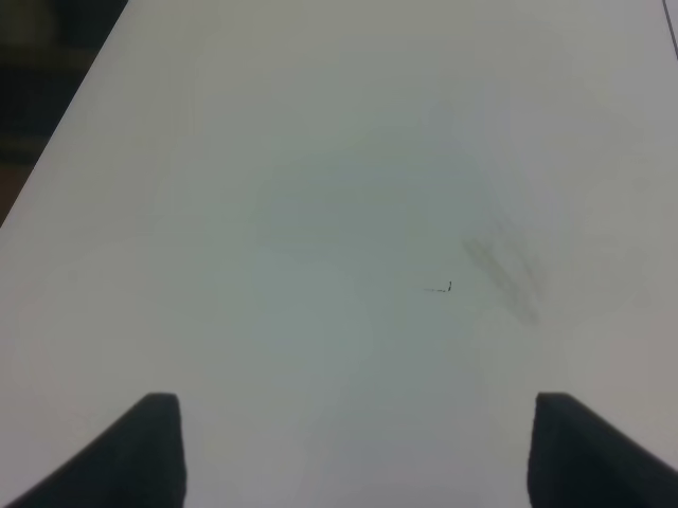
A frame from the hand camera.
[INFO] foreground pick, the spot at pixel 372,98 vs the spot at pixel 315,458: the spot at pixel 315,458
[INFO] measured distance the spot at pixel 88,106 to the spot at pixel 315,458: 34.8 centimetres
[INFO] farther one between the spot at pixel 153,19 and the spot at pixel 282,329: the spot at pixel 153,19
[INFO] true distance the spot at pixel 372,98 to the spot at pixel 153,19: 22.7 centimetres
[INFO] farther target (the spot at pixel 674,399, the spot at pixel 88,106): the spot at pixel 88,106
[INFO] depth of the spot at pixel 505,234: 43.7 centimetres
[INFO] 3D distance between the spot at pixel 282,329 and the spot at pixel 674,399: 23.2 centimetres
